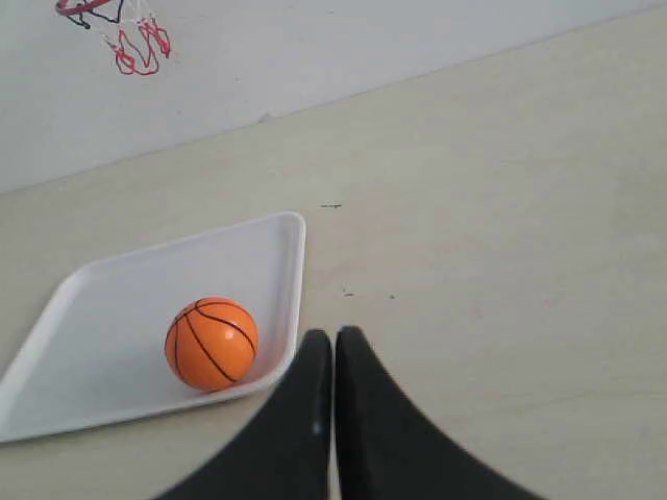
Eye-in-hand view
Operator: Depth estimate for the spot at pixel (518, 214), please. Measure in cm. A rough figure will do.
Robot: 40
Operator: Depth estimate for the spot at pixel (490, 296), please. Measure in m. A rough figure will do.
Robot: 0.34
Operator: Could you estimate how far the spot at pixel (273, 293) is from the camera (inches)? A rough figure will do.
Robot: 16
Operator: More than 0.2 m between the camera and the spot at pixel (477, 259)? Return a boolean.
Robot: true
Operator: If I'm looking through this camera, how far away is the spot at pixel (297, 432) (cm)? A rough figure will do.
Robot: 8
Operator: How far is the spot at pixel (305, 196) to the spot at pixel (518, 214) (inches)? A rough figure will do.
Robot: 8
